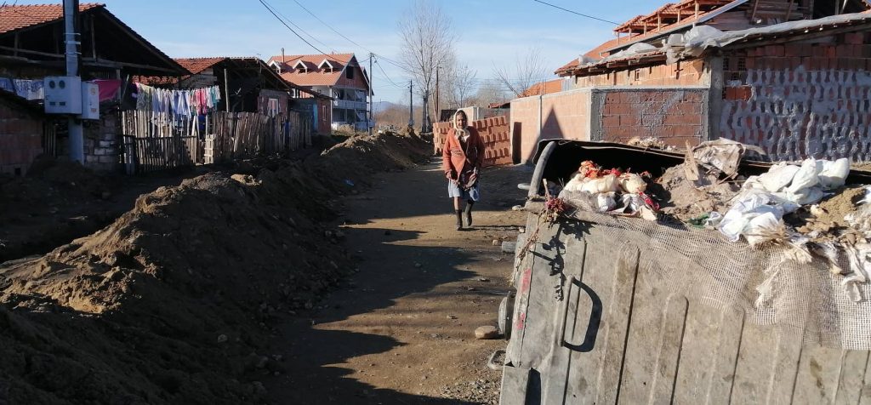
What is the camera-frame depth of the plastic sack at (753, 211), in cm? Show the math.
Edges: (719, 231), (780, 206)
True size parallel to the image plane ≈ 26.0 cm
Size in pixels = √((780 − 719)² + (231 − 206)²) = 66 px
Focal length ≈ 730 px
Distance = focal length × true size / size in pixels = 730 × 26.0 / 66 = 287.6 cm
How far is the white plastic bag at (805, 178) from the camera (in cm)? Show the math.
Edges: (814, 158), (792, 194)
True size parallel to the image plane ≈ 17.9 cm
Size in pixels = √((814 − 792)² + (194 − 158)²) = 42 px
Distance = focal length × true size / size in pixels = 730 × 17.9 / 42 = 311.1 cm
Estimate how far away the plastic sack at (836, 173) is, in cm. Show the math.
Edges: (819, 173), (848, 173)
True size parallel to the image plane ≈ 12.9 cm
Size in pixels = 848 − 819 = 29 px
Distance = focal length × true size / size in pixels = 730 × 12.9 / 29 = 324.7 cm
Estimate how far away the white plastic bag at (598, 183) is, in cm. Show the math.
Edges: (582, 185), (619, 183)
True size parallel to the image plane ≈ 17.5 cm
Size in pixels = √((619 − 582)² + (185 − 183)²) = 37 px
Distance = focal length × true size / size in pixels = 730 × 17.5 / 37 = 345.3 cm
